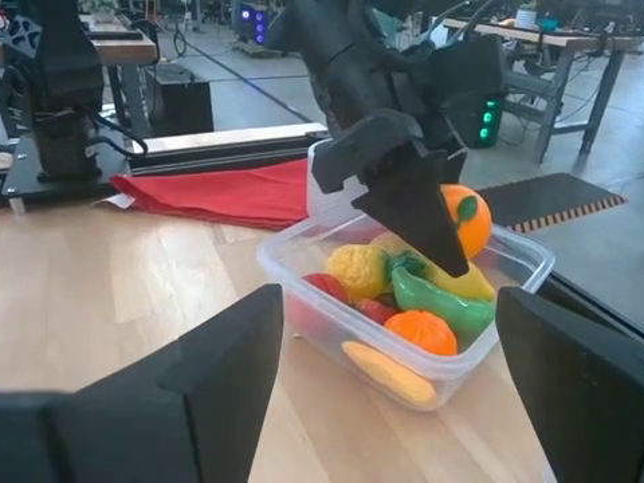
[request] What's the range from the camera to the point at 113,62? Tell me briefly.
[reply] The depth of the point at 113,62 is 1.570 metres.
[request] Of the point at 311,180 and the point at 565,47, which lies nearer to the camera? Answer in a sentence.
[reply] Looking at the point at 311,180 and the point at 565,47, the camera sits closer to the point at 311,180.
[request] Camera distance of the point at 140,223? Answer in a sentence.
[reply] From the lens, the point at 140,223 is about 0.478 metres away.
[request] How far does the point at 356,74 lie from the point of view of this shot? Answer in a sentence.
[reply] From where the picture was taken, the point at 356,74 is about 0.279 metres away.
